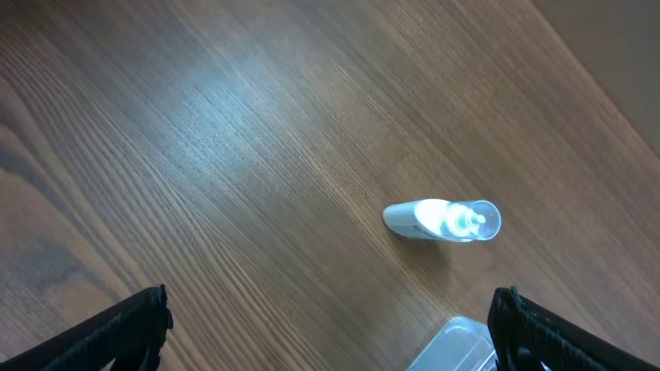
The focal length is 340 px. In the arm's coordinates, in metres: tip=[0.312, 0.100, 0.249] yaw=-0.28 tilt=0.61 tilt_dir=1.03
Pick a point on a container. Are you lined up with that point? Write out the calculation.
Container: at (460, 345)
Spot straight below the gripper: (284, 250)
Offset right in the image ≈ 0.197 m
Offset up in the image ≈ -0.107 m
Image right, in the arm's axes = (cos(yaw), sin(yaw)) = (cos(-0.28), sin(-0.28)) = (0.961, -0.276)
Image up, in the arm's axes = (-sin(yaw), cos(yaw)) = (0.276, 0.961)
Move = offset right × image right + offset up × image up = 0.197 × (0.961, -0.276) + (-0.107) × (0.276, 0.961) = (0.160, -0.157) m
New position = tip + move = (0.312, 0.100) + (0.160, -0.157) = (0.472, -0.057) m
Length of the move = √(0.160² + (-0.157)²) = 0.224 m
Lined up (within 0.02 m)? 0.224 ≥ 0.02, so no
